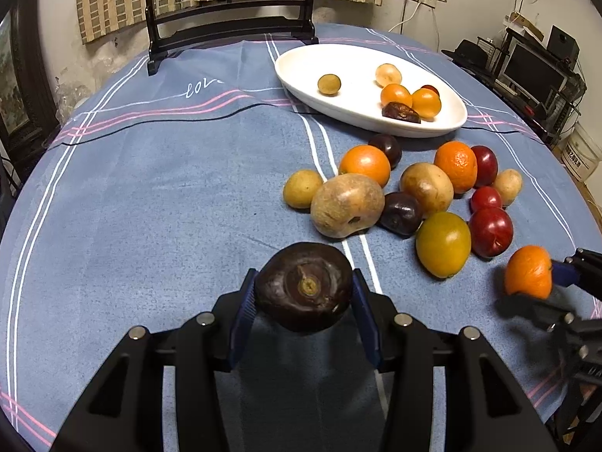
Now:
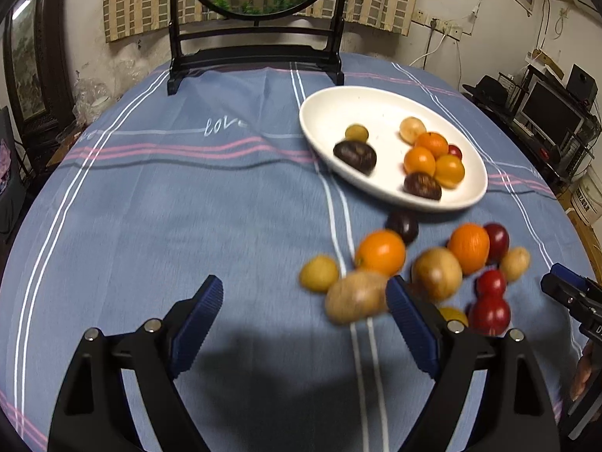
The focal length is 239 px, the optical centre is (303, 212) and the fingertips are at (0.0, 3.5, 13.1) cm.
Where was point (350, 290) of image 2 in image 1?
[334, 188]
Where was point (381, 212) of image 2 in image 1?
[361, 139]
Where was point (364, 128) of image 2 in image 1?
[337, 77]
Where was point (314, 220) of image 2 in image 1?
[295, 149]
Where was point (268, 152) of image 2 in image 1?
[247, 99]
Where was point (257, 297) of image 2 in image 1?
[242, 221]
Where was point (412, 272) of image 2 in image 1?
[399, 183]
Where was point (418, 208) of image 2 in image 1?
[398, 131]
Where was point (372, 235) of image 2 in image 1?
[353, 148]
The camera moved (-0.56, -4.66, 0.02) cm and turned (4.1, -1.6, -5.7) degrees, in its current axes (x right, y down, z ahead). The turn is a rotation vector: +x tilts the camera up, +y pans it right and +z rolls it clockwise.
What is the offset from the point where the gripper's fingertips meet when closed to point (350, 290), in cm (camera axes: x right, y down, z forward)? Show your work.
Same point in image 1: (334, 188)
Lens distortion: small
With the camera's turn undone = (334, 188) rotated by (-4.1, 1.6, 5.7) degrees = (342, 209)
Shift in y = 209 - 290 = -81 px
Pixels from centre = 209 - 212 = -3 px
Depth = (focal length × move down - pixels from centre × move ahead) / shift = (239 × (-4.66) - (-3) × 0.02) / (-81) = (-1113.74 - (-0.06)) / (-81) = -1113.68 / (-81) = 13.7 cm
Right of the camera ≈ 2.9 cm
Down from the camera ≈ 4.7 cm
From the fingertips = (right, down, depth) - fingertips = (2.9, 4.7, 13.7) - (0.0, 3.5, 13.1) = (2.9, 1.2, 0.6) cm
If I closed now, would that point be between the fingertips? maybe
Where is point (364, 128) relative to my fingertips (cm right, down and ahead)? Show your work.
Same point in image 1: (337, 77)
Lens distortion: too large to triangulate
Estimated depth ≈ 25.5 cm
Right of the camera ≈ 7.0 cm
Down from the camera ≈ -9.6 cm
From the fingertips = (right, down, depth) - fingertips = (7.0, -9.6, 25.5) - (0.0, 3.5, 13.1) = (7.0, -13.1, 12.4) cm
If I closed now, would that point be between the fingertips? no
